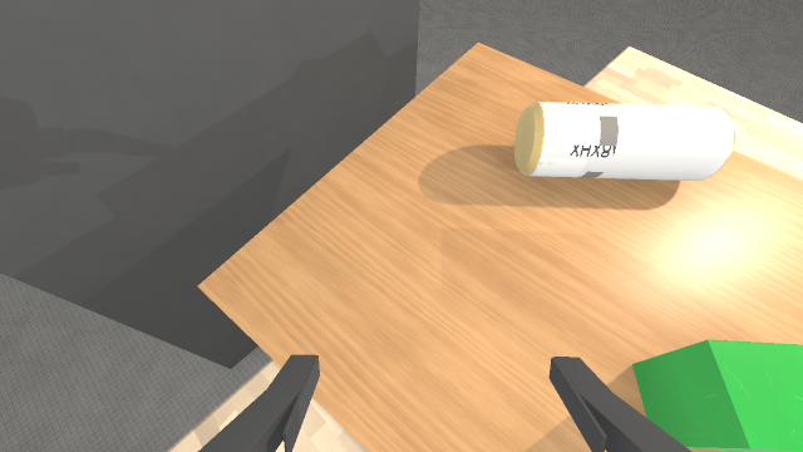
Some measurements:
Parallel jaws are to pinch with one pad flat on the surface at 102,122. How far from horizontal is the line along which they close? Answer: 0°
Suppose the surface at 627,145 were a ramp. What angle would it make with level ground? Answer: 49°
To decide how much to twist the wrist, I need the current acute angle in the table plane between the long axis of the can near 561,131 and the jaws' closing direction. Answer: 1°
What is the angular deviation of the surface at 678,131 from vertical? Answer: 62°
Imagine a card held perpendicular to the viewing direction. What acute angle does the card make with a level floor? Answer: 31°
